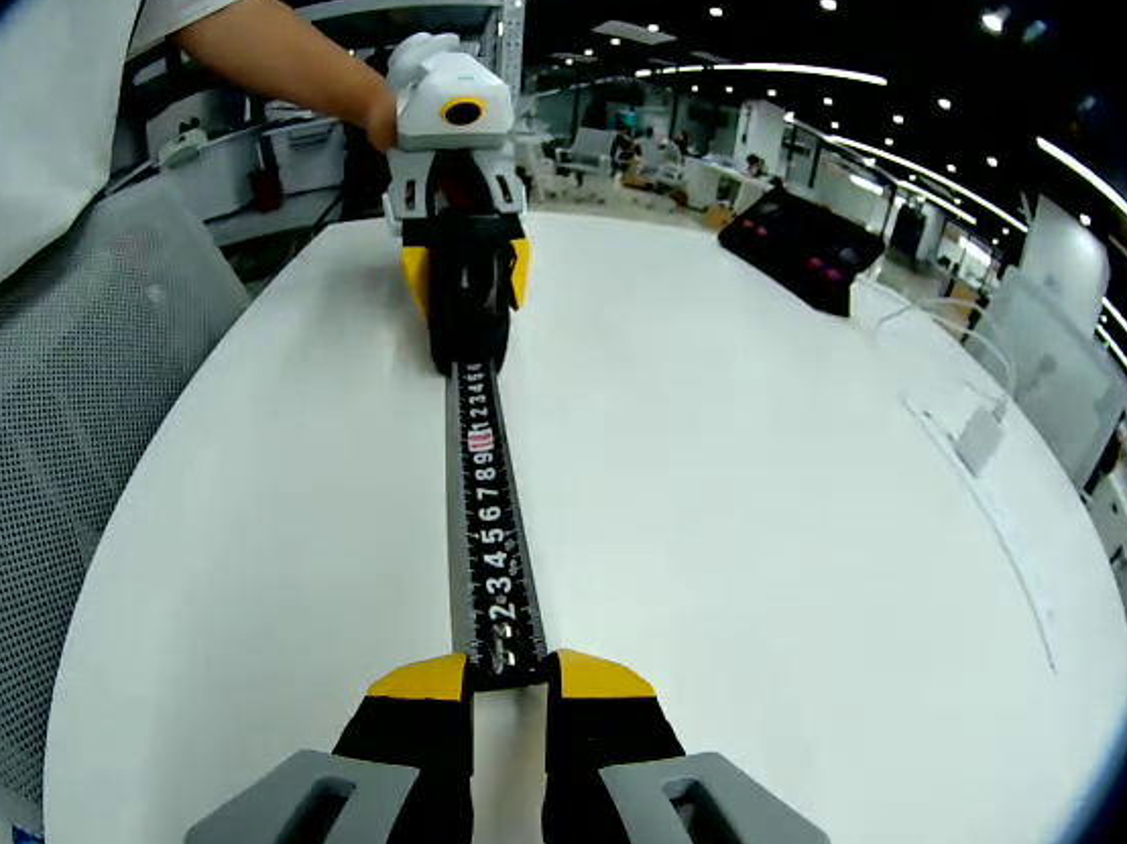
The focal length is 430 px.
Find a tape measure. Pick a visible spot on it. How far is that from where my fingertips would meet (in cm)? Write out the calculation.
Where the fingertips would meet: pixel (524, 637), depth ≈ 12.5 cm
Tape measure: pixel (499, 629), depth ≈ 11.8 cm
Ahead = object depth - fingertip depth = 11.8 - 12.5 = -0.7 cm
Right of the fingertips ≈ -0.8 cm
Down from the fingertips ≈ -0.6 cm
Total distance = √(ahead² + right² + down²) = √((-0.7)² + (-0.8)² + (-0.6)²) = 1.2 cm
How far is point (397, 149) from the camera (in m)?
0.261
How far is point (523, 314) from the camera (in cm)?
31.5
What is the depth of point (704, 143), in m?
4.153
